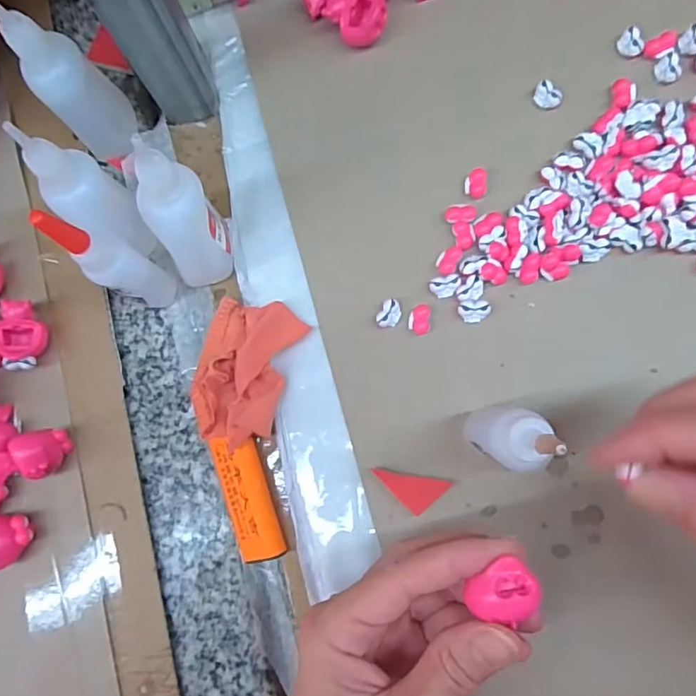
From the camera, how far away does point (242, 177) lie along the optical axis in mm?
296

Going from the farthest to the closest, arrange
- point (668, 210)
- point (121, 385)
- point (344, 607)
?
point (121, 385)
point (668, 210)
point (344, 607)

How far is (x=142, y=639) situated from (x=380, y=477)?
143 millimetres

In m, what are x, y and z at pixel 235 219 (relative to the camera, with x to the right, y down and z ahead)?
(-0.062, -0.070, 0.291)

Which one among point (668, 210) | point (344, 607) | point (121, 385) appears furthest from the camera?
point (121, 385)

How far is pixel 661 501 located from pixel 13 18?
1.036 feet

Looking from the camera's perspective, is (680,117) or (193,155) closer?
(680,117)

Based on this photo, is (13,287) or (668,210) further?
(13,287)

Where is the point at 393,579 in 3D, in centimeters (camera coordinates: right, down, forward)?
(1.7, 8.4, 18.9)

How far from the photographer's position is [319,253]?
0.279 metres

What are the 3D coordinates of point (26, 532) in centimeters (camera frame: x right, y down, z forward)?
(-16.2, 9.3, 25.4)

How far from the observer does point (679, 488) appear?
0.164 meters

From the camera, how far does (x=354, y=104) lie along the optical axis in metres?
0.295

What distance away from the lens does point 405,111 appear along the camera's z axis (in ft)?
0.960

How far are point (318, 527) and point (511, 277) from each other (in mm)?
153

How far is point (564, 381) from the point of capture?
10.25 inches

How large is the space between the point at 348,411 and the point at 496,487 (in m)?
0.078

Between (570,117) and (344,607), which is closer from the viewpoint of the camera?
(344,607)

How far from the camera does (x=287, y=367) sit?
26.6 cm

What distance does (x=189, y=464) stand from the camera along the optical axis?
270 mm

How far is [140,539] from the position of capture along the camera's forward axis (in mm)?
258

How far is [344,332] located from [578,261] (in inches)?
4.52

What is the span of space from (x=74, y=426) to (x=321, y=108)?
215 mm
